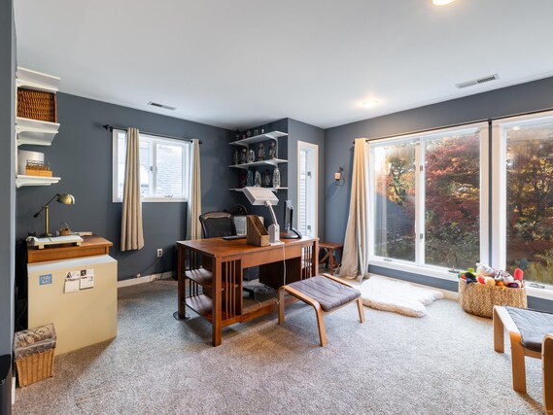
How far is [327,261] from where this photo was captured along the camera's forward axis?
15.3 ft

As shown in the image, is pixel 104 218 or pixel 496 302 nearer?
pixel 496 302

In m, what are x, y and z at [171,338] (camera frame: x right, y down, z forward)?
(-0.90, 1.13, 2.32)

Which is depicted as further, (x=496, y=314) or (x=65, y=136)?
(x=65, y=136)

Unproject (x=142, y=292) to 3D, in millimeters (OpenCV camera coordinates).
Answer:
(-1713, 1080, 3444)

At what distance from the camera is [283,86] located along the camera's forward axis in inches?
119

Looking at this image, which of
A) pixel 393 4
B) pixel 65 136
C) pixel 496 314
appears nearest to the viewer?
pixel 393 4

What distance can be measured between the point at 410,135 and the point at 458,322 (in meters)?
2.36

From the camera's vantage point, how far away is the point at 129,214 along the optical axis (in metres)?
3.58

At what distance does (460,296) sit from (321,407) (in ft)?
7.63

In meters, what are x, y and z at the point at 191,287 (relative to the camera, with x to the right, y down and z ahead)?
(-0.98, 0.92, 3.11)

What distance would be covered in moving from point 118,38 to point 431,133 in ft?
11.7

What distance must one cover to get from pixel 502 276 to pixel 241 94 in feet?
11.6

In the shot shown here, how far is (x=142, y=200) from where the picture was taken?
385cm

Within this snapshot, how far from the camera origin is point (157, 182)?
13.4 feet

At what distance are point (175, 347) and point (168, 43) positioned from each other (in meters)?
2.47

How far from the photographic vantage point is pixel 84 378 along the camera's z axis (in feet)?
5.86

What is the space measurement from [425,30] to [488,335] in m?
2.62

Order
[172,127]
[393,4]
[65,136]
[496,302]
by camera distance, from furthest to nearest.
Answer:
[172,127] → [65,136] → [496,302] → [393,4]

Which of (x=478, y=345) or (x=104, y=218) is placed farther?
(x=104, y=218)

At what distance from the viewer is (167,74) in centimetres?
274

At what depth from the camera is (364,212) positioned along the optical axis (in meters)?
4.06

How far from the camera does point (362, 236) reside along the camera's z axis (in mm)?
4060
